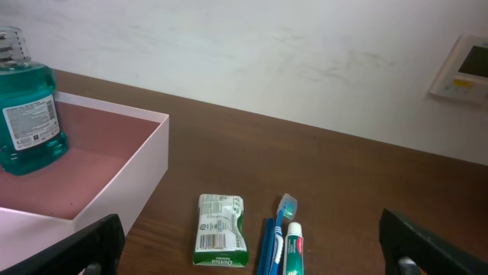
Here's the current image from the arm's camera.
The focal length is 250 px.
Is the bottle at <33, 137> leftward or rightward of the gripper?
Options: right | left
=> left
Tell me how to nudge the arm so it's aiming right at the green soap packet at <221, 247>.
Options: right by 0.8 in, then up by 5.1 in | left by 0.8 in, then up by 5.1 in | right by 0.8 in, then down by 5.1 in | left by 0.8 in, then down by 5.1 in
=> left by 0.8 in, then down by 5.1 in
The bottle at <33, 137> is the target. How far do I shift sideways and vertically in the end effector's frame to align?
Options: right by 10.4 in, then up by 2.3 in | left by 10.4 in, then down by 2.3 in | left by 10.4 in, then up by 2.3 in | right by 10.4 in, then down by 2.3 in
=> left by 10.4 in, then down by 2.3 in
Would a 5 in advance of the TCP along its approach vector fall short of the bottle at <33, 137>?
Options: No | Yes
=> Yes
